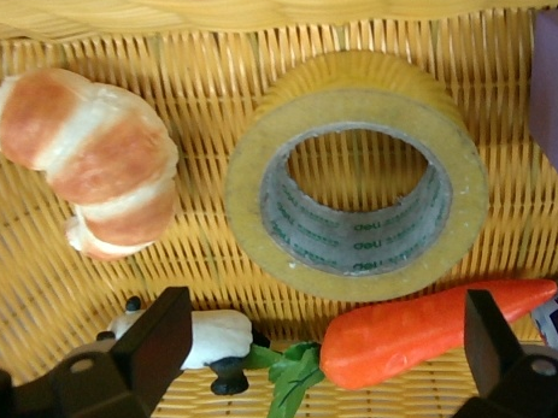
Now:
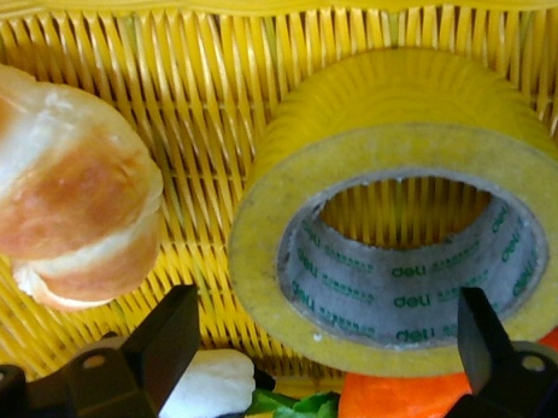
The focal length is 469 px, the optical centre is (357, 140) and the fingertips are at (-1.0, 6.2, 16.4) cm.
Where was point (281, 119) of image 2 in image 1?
[262, 106]
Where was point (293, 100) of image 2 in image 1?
[271, 92]
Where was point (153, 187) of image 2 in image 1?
[171, 156]
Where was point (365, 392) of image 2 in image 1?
[341, 337]
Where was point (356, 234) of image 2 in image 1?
[327, 201]
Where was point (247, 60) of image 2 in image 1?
[238, 65]
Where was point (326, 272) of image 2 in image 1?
[300, 223]
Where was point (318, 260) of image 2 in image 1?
[295, 214]
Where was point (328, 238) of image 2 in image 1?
[304, 202]
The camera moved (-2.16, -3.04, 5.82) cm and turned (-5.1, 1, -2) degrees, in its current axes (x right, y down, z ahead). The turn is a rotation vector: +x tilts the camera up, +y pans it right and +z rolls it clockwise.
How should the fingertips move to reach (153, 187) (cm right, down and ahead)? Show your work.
Same point in image 1: (171, 156)
Lens distortion: small
Corrected for the turn = (171, 156) rotated by (5.1, -1, 2) degrees = (161, 107)
Parallax in y = 107 - 187 = -80 px
Pixels from centre = 107 - 140 = -33 px
Depth = (focal length * move down - pixels from centre * move ahead) / parallax = (469 * (-3.04) - (-33) * 5.82) / (-80) = (-1425.76 - (-192.06)) / (-80) = -1233.7 / (-80) = 15.4 cm
Right of the camera = (x - centre x) * depth / focal length = (153 - 357) * 15.4 / 469 = -6.7 cm
Down from the camera = (y - centre y) * depth / focal length = (187 - 140) * 15.4 / 469 = 1.5 cm
From the fingertips = (right, down, depth) - fingertips = (-6.7, 1.5, 15.4) - (-1.0, 6.2, 16.4) = (-5.7, -4.7, -1.0) cm
Between the fingers? no
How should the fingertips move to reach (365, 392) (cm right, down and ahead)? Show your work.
Same point in image 1: (341, 337)
Lens distortion: small
Corrected for the turn = (341, 337) rotated by (5.1, -1, 2) degrees = (328, 289)
Parallax in y = 289 - 392 = -103 px
Pixels from centre = 289 - 140 = 149 px
Depth = (focal length * move down - pixels from centre * move ahead) / parallax = (469 * (-3.04) - 149 * 5.82) / (-103) = (-1425.76 - 867.18) / (-103) = -2292.94 / (-103) = 22.3 cm
Right of the camera = (x - centre x) * depth / focal length = (365 - 357) * 22.3 / 469 = 0.4 cm
Down from the camera = (y - centre y) * depth / focal length = (392 - 140) * 22.3 / 469 = 12.0 cm
From the fingertips = (right, down, depth) - fingertips = (0.4, 12.0, 22.3) - (-1.0, 6.2, 16.4) = (1.4, 5.8, 5.9) cm
Between the fingers? no
